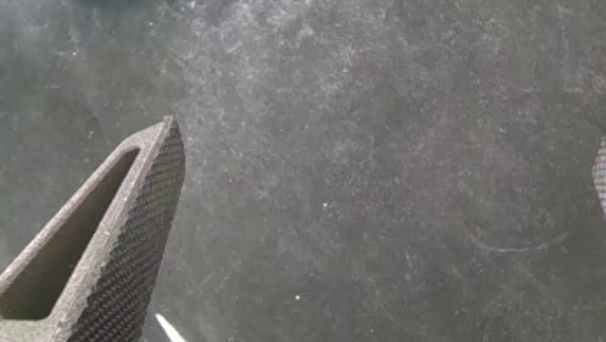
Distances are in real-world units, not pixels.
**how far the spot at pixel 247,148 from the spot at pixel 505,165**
10.1cm

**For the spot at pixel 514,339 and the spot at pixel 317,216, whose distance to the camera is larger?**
the spot at pixel 317,216

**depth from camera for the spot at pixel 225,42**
24.3cm

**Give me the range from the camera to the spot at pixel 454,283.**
19.3cm

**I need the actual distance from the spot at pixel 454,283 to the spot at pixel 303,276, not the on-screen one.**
5.7cm

